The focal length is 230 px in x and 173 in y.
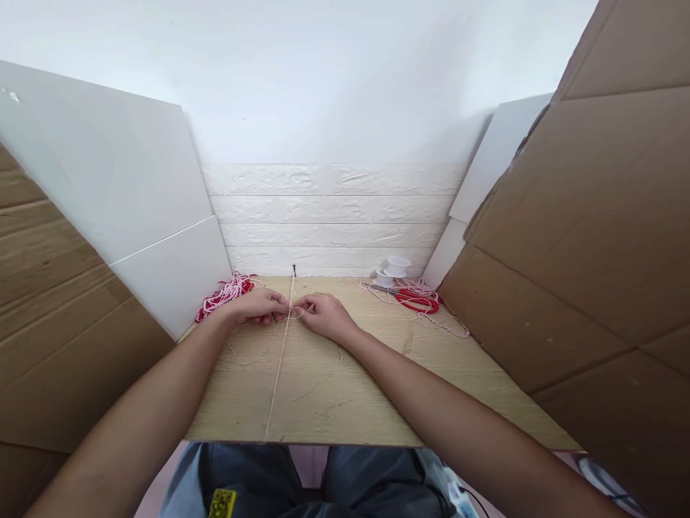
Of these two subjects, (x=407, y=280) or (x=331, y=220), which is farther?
(x=407, y=280)

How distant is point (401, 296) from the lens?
0.54 meters

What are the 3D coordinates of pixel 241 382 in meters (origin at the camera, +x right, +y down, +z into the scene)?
(-0.150, 0.239, 0.309)

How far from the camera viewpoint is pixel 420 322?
0.47m

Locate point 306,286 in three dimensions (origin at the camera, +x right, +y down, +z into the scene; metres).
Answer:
(-0.094, 0.087, 0.546)

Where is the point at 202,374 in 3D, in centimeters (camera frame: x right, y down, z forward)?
(-19.2, 20.9, 28.0)

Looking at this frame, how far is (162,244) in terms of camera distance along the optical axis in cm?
36.5

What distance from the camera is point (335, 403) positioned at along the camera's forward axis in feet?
1.00

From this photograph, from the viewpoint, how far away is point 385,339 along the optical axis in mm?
422

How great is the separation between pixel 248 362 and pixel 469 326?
1.308ft

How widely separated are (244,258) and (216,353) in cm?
29.5

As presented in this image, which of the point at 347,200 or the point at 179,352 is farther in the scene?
the point at 347,200

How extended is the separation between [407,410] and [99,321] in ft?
1.25

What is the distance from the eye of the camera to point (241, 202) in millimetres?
434

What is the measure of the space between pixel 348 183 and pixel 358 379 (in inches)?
17.08

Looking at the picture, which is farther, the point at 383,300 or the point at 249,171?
the point at 383,300

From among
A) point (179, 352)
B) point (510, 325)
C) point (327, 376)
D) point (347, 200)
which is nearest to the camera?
point (179, 352)

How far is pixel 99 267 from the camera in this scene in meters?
0.20

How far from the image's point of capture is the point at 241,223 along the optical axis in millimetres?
464

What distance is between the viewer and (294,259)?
0.55 m

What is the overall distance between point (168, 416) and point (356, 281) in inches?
17.91

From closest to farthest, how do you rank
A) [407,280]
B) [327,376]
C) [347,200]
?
1. [327,376]
2. [347,200]
3. [407,280]

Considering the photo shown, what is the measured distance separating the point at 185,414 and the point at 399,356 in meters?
0.28
